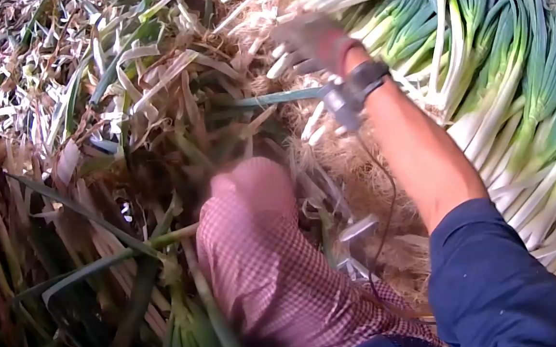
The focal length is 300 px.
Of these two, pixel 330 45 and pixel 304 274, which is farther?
pixel 304 274

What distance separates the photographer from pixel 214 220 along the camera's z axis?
363 millimetres

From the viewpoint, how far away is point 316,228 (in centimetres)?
82.4

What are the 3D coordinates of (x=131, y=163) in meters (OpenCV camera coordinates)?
(-0.349, -0.019, 0.640)

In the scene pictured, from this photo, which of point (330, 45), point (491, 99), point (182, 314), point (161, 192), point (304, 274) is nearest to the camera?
point (330, 45)

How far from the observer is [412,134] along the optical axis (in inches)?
11.13

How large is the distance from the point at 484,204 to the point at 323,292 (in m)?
0.24

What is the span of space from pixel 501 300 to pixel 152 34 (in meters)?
0.91

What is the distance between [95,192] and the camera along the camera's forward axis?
1.631 feet

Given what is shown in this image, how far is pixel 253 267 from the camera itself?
14.11 inches

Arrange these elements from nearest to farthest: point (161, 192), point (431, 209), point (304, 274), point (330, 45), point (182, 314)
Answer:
point (431, 209)
point (330, 45)
point (304, 274)
point (182, 314)
point (161, 192)

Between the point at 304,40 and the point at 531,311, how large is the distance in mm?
379

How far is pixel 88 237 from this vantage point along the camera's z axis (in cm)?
47.0

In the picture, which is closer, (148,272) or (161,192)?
(148,272)

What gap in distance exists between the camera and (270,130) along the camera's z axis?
0.81 meters

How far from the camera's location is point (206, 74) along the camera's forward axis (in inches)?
30.35

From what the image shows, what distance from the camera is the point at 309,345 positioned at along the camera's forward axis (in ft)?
1.26

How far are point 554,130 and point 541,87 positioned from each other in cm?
10.2

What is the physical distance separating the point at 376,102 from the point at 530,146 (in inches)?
17.88

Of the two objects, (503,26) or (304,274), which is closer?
(304,274)

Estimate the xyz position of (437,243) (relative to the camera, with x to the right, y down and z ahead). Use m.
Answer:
(0.155, 0.072, 0.255)

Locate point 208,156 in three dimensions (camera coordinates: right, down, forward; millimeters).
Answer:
(-180, -44, 750)

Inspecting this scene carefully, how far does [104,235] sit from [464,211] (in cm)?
56.0
